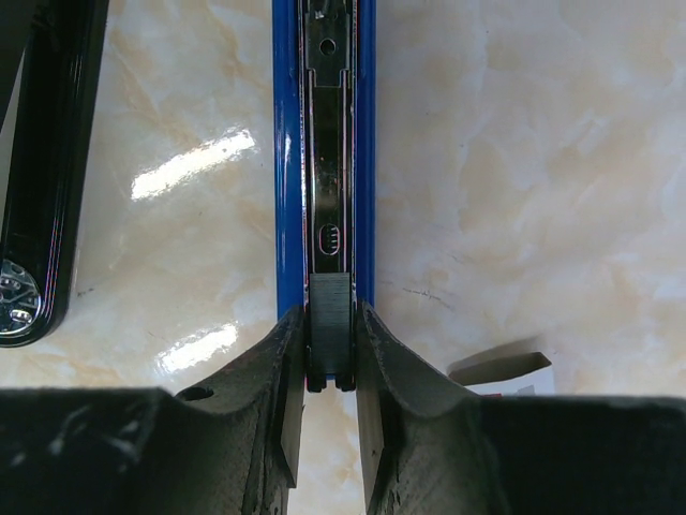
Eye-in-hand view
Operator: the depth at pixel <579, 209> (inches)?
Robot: 6.4in
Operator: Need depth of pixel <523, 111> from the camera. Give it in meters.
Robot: 0.151m
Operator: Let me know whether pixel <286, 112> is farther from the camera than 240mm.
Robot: No
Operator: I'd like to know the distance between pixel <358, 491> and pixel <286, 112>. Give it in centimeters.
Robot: 16.2cm
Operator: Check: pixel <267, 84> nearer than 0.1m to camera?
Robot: No
